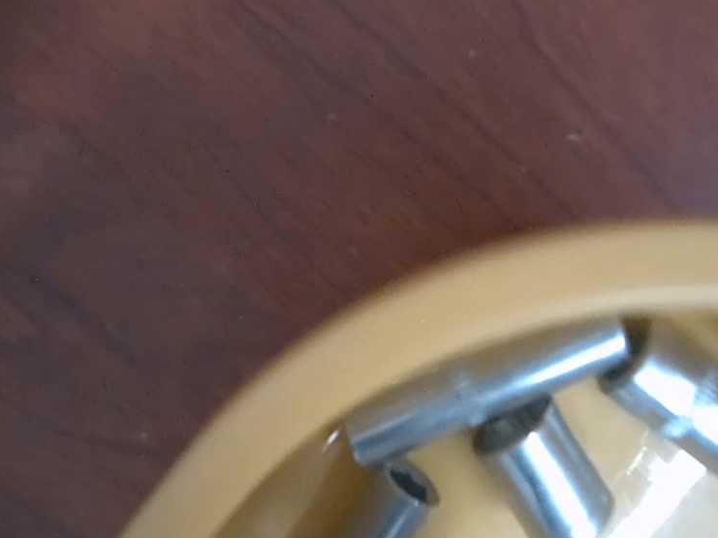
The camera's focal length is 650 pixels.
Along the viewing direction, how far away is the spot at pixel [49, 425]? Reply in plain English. Looking through the camera, the spot at pixel [49, 425] is about 12.9 cm away.
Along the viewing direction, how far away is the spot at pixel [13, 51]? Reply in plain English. Looking through the camera, the spot at pixel [13, 51] is about 11.6 cm away.
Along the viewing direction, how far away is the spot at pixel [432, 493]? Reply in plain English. Looking through the camera, the spot at pixel [432, 493] is about 11.0 cm away.
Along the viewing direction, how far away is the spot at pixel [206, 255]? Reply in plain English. Looking through the camera, the spot at pixel [206, 255] is about 11.9 cm away.
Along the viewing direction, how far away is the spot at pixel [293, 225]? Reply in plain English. Looking through the camera, the spot at pixel [293, 225] is about 11.6 cm away.
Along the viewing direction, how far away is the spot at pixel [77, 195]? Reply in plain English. Looking through the camera, the spot at pixel [77, 195] is about 12.0 cm away.
